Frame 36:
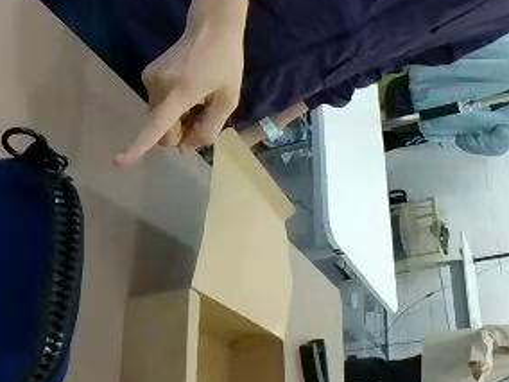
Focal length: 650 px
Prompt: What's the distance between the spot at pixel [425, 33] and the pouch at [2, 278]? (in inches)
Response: 26in.

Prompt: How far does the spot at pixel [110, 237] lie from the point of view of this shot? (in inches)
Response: 27in.

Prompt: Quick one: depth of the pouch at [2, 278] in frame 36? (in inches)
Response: 18in.

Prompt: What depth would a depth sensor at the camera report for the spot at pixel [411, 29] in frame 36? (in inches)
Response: 34in.

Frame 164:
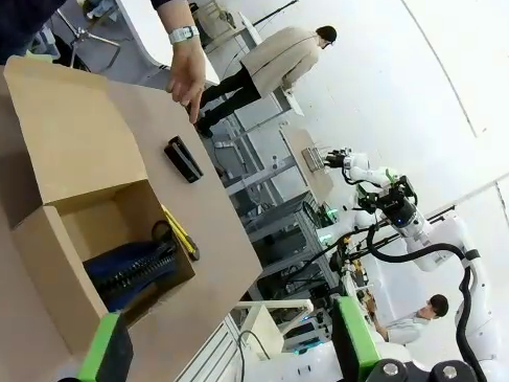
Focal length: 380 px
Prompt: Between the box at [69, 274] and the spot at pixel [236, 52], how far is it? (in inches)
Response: 155in.

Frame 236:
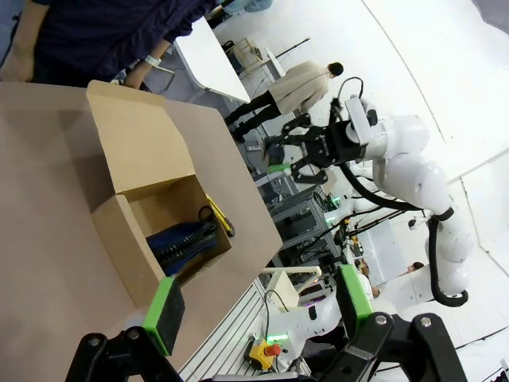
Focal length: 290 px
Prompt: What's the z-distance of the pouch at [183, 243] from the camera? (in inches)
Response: 19in.

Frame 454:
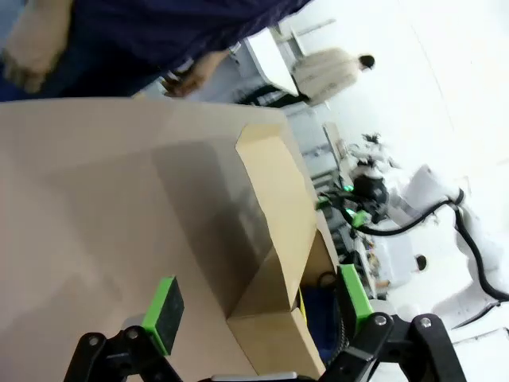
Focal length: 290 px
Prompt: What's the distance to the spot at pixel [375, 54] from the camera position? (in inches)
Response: 134in.

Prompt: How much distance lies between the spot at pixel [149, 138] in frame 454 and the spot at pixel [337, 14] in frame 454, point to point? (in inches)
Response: 164in.

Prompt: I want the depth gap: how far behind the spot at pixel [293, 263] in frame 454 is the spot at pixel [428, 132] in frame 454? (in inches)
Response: 123in.

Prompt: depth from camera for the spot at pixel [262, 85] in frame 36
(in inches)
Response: 37in.

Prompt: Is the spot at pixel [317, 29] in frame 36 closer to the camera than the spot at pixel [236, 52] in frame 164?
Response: Yes.

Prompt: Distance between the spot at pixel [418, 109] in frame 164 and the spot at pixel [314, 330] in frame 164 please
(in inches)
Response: 101in.

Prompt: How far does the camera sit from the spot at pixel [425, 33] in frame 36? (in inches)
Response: 35in.

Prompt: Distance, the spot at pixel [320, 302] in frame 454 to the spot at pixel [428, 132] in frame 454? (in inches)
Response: 154in.

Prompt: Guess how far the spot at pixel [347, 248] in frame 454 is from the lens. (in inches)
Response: 96in.

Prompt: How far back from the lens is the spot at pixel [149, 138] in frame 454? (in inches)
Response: 12in.

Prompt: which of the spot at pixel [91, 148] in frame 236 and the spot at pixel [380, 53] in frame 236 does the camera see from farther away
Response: The spot at pixel [380, 53] in frame 236.

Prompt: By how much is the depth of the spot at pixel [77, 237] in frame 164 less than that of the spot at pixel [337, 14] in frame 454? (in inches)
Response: 113in.

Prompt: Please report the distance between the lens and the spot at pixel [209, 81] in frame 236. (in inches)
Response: 46in.

